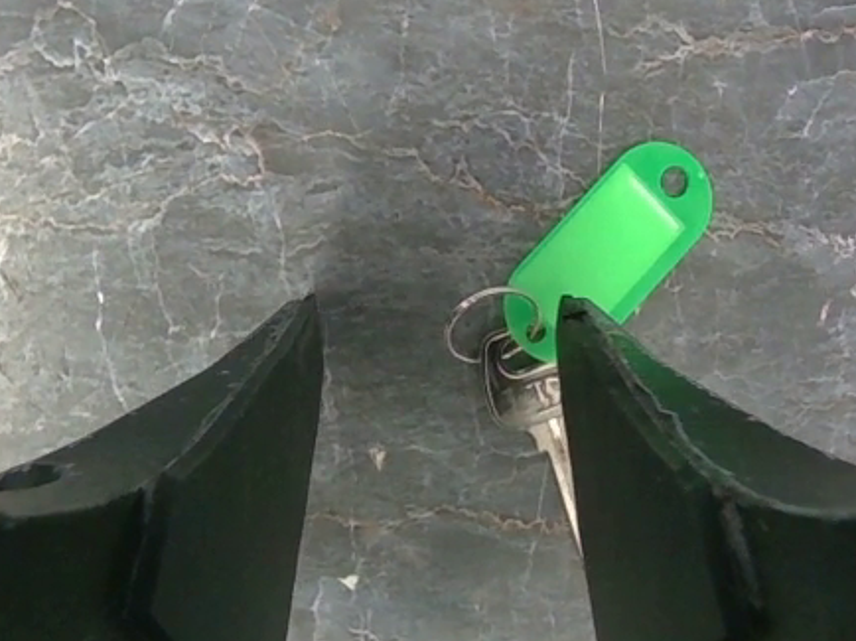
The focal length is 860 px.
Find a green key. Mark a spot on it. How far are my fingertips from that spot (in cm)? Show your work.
Where the fingertips would meet: pixel (438, 316), depth: about 15.0 cm
Green key: pixel (634, 225), depth: about 16.1 cm
Ahead = object depth - fingertip depth = 16.1 - 15.0 = 1.1 cm
Right of the fingertips: about 3.7 cm
Down from the fingertips: about -1.6 cm
Straight-line distance = sqrt(ahead^2 + right^2 + down^2) = sqrt(1.1^2 + 3.7^2 + (-1.6)^2) = 4.2 cm
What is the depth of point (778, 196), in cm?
16.9
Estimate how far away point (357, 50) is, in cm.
15.4
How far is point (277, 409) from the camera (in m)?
0.11
